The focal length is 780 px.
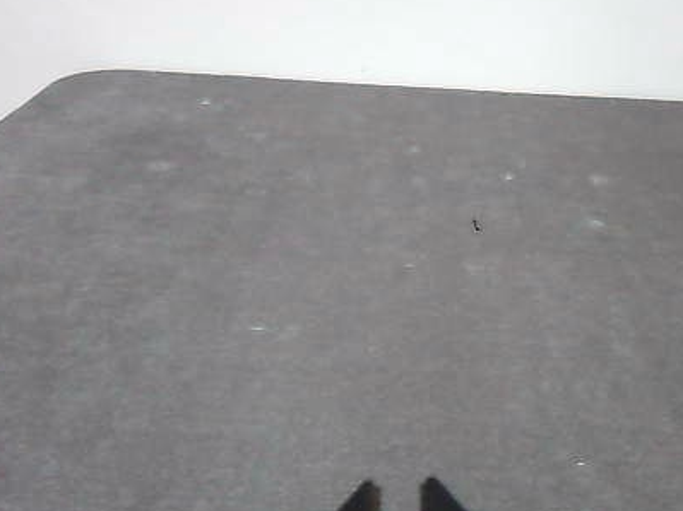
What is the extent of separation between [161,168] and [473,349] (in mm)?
276

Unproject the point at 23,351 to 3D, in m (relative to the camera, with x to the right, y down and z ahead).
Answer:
(-0.141, 0.043, 0.356)

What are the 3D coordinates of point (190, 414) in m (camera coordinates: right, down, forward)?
(-0.061, 0.065, 0.318)

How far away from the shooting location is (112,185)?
0.515 metres

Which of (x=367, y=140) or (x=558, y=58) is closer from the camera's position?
(x=367, y=140)

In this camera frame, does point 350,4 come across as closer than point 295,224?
No

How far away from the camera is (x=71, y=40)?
71.8cm

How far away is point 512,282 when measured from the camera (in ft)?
1.361

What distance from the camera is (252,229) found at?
46.5 centimetres

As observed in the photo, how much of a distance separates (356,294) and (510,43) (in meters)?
0.387

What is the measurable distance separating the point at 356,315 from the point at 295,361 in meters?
0.048

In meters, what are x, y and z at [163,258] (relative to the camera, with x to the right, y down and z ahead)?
(-0.096, 0.002, 0.432)

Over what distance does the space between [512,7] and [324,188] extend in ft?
0.933

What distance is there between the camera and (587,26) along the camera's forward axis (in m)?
0.685

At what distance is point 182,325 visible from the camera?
374 millimetres

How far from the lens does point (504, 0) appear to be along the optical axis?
68.0 centimetres

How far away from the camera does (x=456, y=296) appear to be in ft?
1.316

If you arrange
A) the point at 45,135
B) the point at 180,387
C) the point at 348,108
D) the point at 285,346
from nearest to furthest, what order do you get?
the point at 180,387 < the point at 285,346 < the point at 45,135 < the point at 348,108

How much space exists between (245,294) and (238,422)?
0.100m

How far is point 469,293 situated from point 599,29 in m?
0.388

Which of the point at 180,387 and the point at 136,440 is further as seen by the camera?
the point at 180,387

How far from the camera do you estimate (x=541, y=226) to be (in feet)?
1.559

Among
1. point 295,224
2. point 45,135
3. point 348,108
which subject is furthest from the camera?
point 348,108
